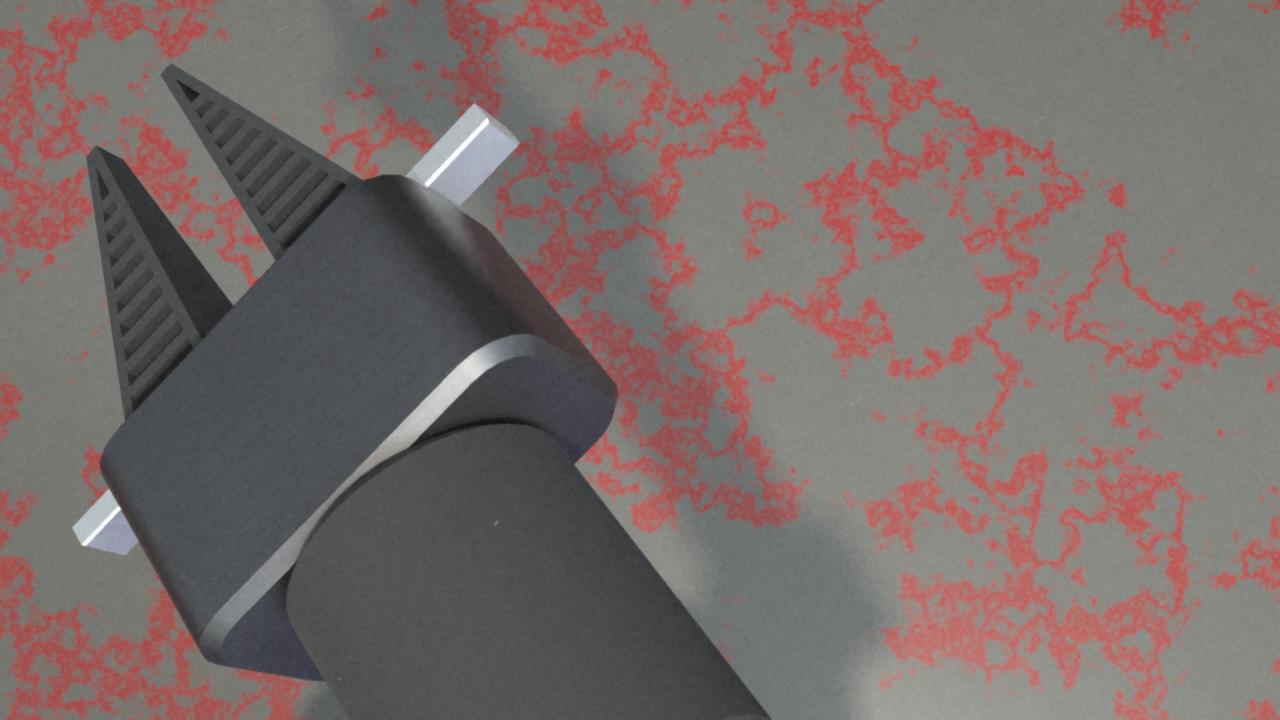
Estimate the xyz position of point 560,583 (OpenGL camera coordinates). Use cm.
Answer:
(-1.3, -3.6, -26.2)

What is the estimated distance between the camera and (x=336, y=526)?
27.4 centimetres

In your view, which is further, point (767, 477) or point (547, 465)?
point (767, 477)

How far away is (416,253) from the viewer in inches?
11.41

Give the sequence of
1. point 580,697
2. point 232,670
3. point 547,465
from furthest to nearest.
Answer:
1. point 232,670
2. point 547,465
3. point 580,697

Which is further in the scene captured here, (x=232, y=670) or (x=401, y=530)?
(x=232, y=670)

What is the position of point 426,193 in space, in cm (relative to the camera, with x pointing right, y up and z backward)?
(-4.1, 3.2, -30.8)

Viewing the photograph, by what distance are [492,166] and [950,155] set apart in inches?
50.56

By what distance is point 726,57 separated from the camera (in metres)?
1.576

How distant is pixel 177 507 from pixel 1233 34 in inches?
58.37

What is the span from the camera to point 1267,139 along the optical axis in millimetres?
1557

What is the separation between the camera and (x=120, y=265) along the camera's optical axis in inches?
13.57

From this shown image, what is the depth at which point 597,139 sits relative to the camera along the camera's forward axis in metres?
1.560

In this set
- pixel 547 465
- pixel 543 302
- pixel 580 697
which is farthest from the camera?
pixel 543 302

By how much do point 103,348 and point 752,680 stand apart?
0.677 meters

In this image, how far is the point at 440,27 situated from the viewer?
5.194 feet

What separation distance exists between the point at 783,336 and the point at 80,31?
2.448 feet

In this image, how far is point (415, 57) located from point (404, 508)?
4.453 feet

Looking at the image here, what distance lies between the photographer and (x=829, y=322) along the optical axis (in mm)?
1524

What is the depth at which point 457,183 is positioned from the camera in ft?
1.052

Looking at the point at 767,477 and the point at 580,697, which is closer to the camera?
the point at 580,697

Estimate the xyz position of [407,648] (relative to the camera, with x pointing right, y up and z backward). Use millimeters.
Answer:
(-37, -46, -261)

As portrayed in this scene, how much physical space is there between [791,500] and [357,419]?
4.030 ft
